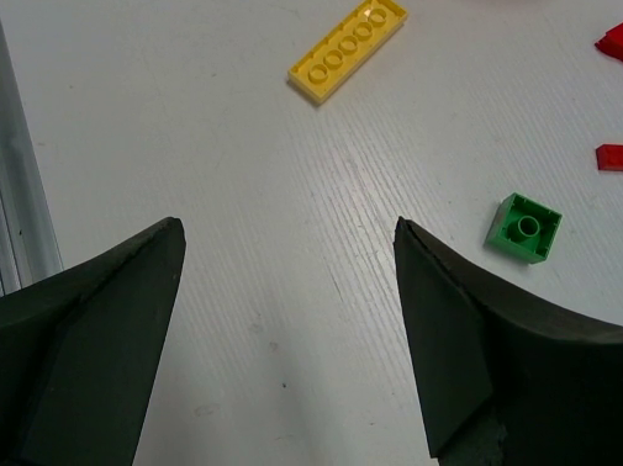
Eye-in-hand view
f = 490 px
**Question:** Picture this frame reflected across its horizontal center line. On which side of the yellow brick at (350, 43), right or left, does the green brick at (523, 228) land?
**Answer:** right

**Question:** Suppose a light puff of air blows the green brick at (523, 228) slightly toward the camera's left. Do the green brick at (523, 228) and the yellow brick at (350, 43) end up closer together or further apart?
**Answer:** closer together

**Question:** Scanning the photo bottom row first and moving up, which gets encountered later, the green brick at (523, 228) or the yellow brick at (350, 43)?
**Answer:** the yellow brick

